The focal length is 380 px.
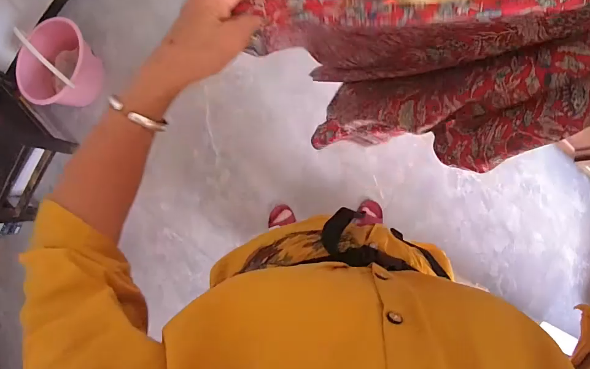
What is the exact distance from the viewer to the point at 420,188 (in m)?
1.297

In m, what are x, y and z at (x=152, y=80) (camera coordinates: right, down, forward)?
(-0.116, -0.080, 0.280)

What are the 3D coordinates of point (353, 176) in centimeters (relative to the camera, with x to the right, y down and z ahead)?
(20.1, -2.8, 130.2)

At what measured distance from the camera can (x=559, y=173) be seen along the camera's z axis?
1.261m

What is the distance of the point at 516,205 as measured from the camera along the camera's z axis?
130.3 centimetres

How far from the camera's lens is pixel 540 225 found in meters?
1.293

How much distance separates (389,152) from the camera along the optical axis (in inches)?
51.17

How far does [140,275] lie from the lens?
121.7cm

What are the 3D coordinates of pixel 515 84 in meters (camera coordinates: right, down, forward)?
(0.187, -0.080, 0.273)

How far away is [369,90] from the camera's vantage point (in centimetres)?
54.9

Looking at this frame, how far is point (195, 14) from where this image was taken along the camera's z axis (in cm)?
27.4

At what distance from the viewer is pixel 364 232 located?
438 millimetres
